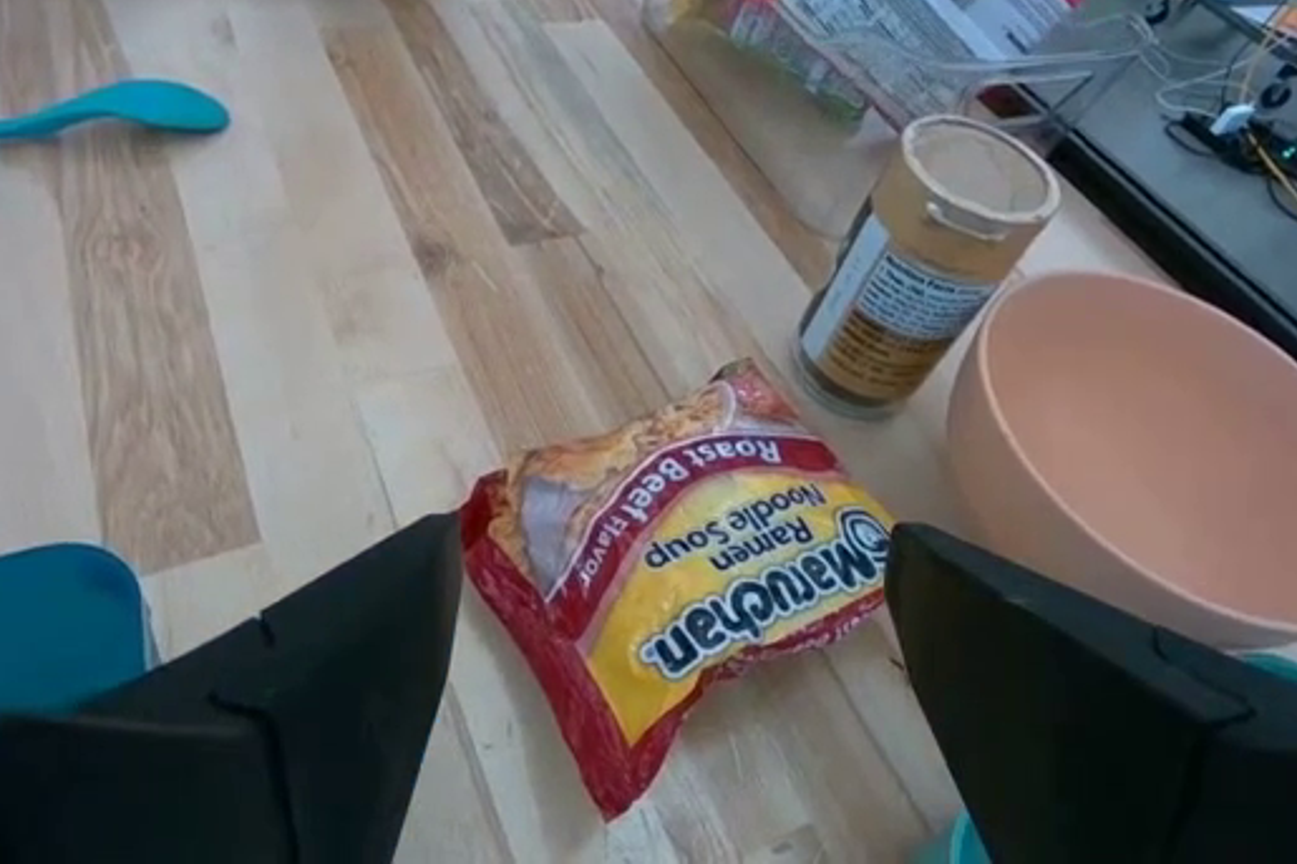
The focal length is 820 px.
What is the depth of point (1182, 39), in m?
2.97
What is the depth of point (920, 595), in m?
0.10
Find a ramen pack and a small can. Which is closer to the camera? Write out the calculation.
Ramen pack: at (678, 537), depth ≈ 23.6 cm
Small can: at (963, 205), depth ≈ 26.5 cm
Compare the depths: 23.6 < 26.5
Answer: ramen pack
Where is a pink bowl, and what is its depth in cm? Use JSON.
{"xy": [1174, 477], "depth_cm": 33.0}
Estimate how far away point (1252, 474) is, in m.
0.31
